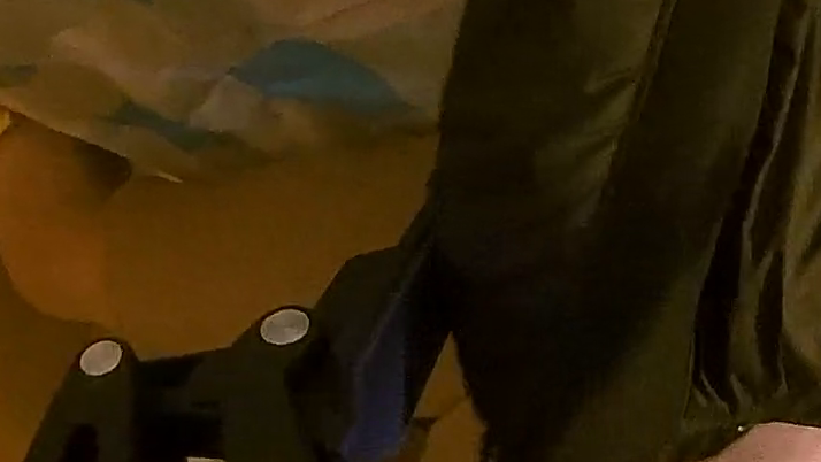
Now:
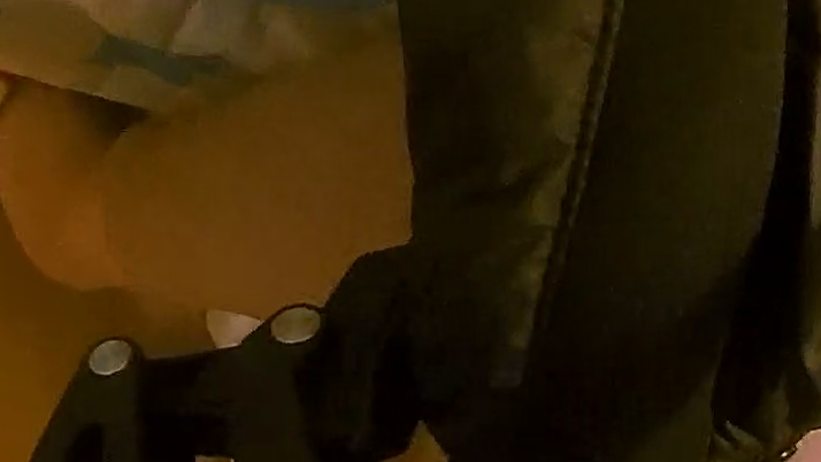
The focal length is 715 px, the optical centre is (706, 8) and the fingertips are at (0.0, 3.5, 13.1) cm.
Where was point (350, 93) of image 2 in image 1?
[351, 183]
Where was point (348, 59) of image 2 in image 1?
[354, 154]
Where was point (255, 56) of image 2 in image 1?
[267, 139]
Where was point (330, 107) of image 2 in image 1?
[333, 192]
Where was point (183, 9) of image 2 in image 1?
[205, 91]
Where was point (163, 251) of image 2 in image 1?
[155, 299]
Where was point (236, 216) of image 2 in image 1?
[233, 279]
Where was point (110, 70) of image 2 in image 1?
[122, 128]
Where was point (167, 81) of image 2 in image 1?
[175, 146]
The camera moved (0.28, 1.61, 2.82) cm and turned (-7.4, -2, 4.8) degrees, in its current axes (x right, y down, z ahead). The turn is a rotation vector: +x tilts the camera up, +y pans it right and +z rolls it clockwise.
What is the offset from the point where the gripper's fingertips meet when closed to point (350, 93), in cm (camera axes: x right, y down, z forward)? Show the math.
Same point in image 1: (351, 183)
Lens distortion: too large to triangulate
Depth ≈ 21.3 cm
Right of the camera ≈ -11.7 cm
Down from the camera ≈ 2.8 cm
Offset = (right, down, depth) - fingertips = (-11.7, 2.8, 21.3) - (0.0, 3.5, 13.1) = (-11.7, -0.7, 8.2) cm
Between the fingers? no
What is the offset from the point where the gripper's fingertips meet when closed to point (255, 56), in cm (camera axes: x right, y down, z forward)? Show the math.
Same point in image 1: (267, 139)
Lens distortion: large, but it has little effect on this depth
Without the rotation = (267, 139) rotated by (7.4, 2, -4.8) degrees = (316, 77)
Disparity in x = 316 - 255 = 61 px
Pixels from centre = 316 - 706 = -390 px
Depth = (focal length × move right - pixels from centre × move ahead) / disparity = (715 × 0.28 - (-390) × 2.82) / 61 = (200.2 - (-1099.8)) / 61 = 1300 / 61 = 21.3 cm
Right of the camera ≈ -15.7 cm
Down from the camera ≈ 1.7 cm
Offset = (right, down, depth) - fingertips = (-15.7, 1.7, 21.3) - (0.0, 3.5, 13.1) = (-15.7, -1.8, 8.2) cm
Between the fingers? no
